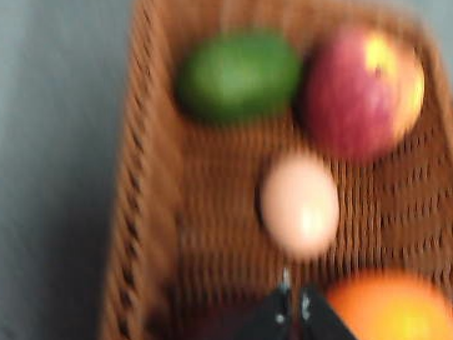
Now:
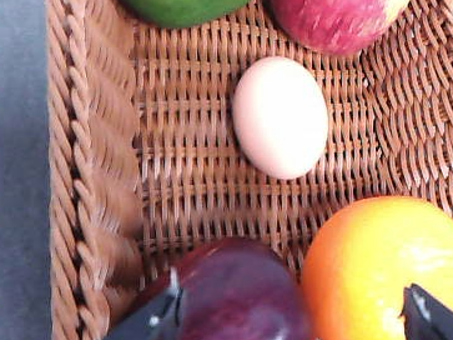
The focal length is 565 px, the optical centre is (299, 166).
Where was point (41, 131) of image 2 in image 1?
[103, 204]
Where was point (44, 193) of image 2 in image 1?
[98, 254]
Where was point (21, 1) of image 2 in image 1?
[102, 102]
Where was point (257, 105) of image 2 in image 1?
[281, 195]
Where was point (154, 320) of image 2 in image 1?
on the gripper
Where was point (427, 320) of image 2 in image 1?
on the gripper
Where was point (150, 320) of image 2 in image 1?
on the gripper
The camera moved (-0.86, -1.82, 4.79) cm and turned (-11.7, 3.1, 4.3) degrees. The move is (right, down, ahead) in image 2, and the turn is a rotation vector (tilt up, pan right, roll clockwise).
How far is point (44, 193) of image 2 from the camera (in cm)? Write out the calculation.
Same point in image 1: (98, 254)
Lens distortion: small
Corrected for the turn = (98, 254) rotated by (11.7, -3.1, -4.3) degrees = (69, 155)
Shift in y = 155 − 193 = -38 px
Pixels from centre = 155 − 166 = -11 px
Depth = (focal length × move down − pixels from centre × move ahead) / shift = (565 × (-1.82) − (-11) × 4.79) / (-38) = (-1028.3 − (-52.69)) / (-38) = -975.61 / (-38) = 25.7 cm
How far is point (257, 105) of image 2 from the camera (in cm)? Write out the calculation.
Same point in image 1: (281, 195)
Lens distortion: small
Corrected for the turn = (281, 195) rotated by (11.7, -3.1, -4.3) degrees = (248, 81)
Shift in y = 81 − 105 = -24 px
Pixels from centre = 81 − 166 = -85 px
Depth = (focal length × move down − pixels from centre × move ahead) / shift = (565 × (-1.82) − (-85) × 4.79) / (-24) = (-1028.3 − (-407.15)) / (-24) = -621.15 / (-24) = 25.9 cm
